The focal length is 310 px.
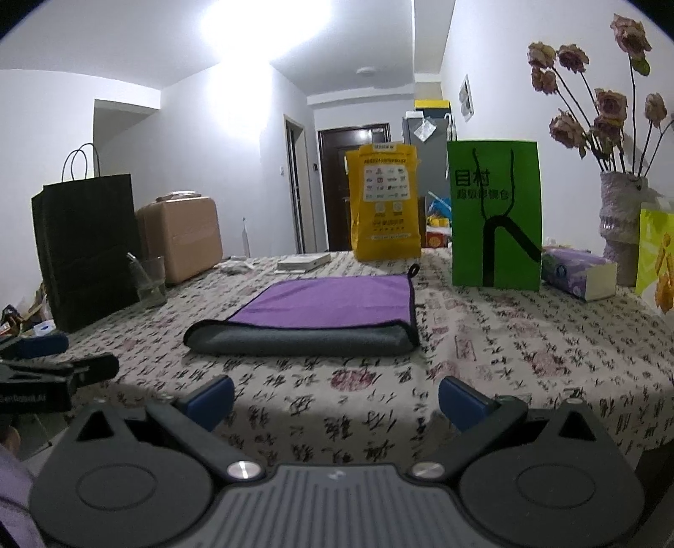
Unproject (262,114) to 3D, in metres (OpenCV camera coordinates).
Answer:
(-0.801, -1.756, 3.059)

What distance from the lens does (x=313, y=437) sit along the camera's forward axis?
0.797 ft

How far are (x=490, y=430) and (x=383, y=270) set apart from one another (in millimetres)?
672

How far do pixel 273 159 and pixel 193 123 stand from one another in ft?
3.494

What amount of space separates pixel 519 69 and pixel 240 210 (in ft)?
9.296

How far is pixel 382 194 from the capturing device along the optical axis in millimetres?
771

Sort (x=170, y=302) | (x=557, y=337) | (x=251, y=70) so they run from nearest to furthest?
(x=557, y=337), (x=170, y=302), (x=251, y=70)

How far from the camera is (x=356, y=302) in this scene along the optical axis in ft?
1.648

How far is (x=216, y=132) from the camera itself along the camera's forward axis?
302.9 cm

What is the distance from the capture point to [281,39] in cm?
261.5

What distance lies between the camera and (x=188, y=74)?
2890 millimetres

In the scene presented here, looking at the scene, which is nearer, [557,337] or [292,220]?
[557,337]

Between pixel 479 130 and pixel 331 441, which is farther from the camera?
pixel 479 130

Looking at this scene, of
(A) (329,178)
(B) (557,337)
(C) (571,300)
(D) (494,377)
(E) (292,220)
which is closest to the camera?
(D) (494,377)

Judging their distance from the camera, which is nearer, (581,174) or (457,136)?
(581,174)

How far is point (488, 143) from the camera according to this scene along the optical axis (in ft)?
1.553

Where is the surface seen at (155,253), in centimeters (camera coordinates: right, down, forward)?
(-48.2, -6.3, 73.5)

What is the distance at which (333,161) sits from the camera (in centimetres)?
495.2

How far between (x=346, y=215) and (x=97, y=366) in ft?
16.571

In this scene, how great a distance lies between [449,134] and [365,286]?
3053 mm

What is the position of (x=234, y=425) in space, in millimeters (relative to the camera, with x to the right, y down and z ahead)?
(-98, 141, 261)

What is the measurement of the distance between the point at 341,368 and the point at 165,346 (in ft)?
0.883

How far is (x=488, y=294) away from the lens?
19.51 inches
